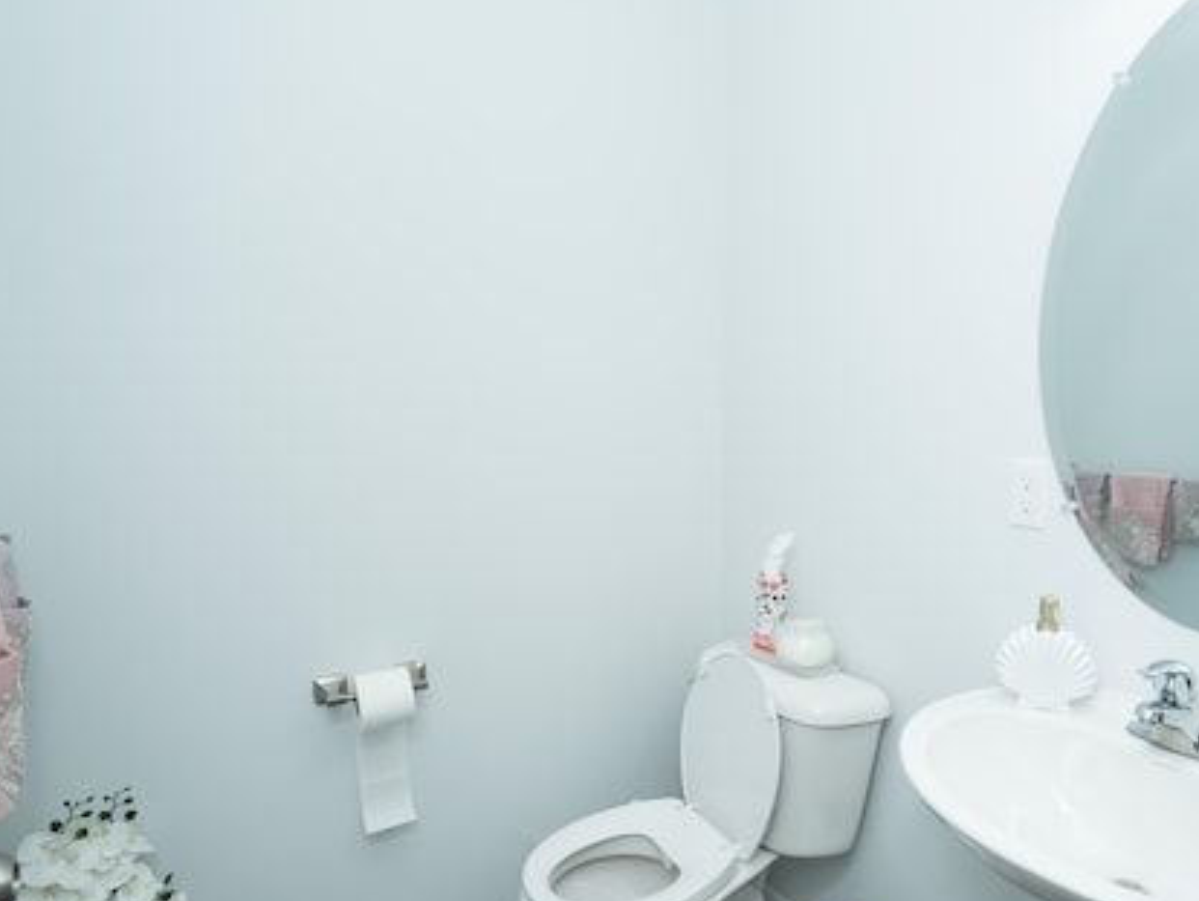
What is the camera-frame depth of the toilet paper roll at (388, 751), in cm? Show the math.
Opposite edges: (384, 668), (393, 830)
Actual size across the view ≈ 33.8 cm
Size in the image = √((393 - 384)² + (830 - 668)²) = 162 px
Focal length ≈ 740 px
Distance from the camera = focal length · actual size / size in the image = 740 · 33.8 / 162 = 154.4 cm
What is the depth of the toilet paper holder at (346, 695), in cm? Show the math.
Opposite edges: (311, 694), (428, 675)
Actual size across the view ≈ 23.8 cm
Size in the image = √((428 - 311)² + (694 - 675)²) = 119 px
Distance from the camera = focal length · actual size / size in the image = 740 · 23.8 / 119 = 148.0 cm
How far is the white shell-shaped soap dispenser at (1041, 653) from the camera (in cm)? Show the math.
Opposite edges: (1039, 598), (1095, 689)
Actual size across the view ≈ 16.8 cm
Size in the image = √((1095 - 1039)² + (689 - 598)²) = 107 px
Distance from the camera = focal length · actual size / size in the image = 740 · 16.8 / 107 = 116.2 cm
